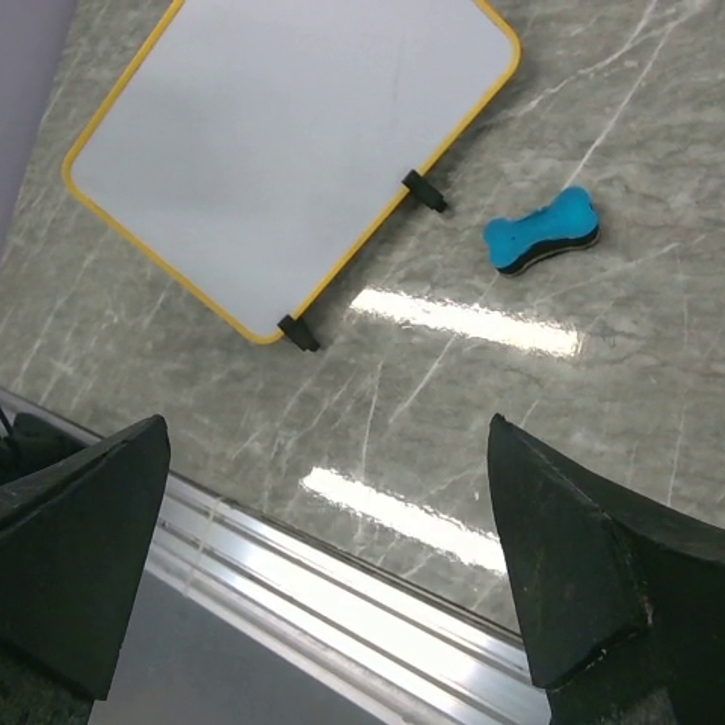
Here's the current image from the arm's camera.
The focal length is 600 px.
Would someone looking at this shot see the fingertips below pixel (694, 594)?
No.
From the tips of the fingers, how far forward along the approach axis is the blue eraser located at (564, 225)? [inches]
About 9.2 inches, forward only.
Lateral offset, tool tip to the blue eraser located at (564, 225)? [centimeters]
It's 14.5 centimeters to the right.
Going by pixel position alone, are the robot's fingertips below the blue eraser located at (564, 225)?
Yes.
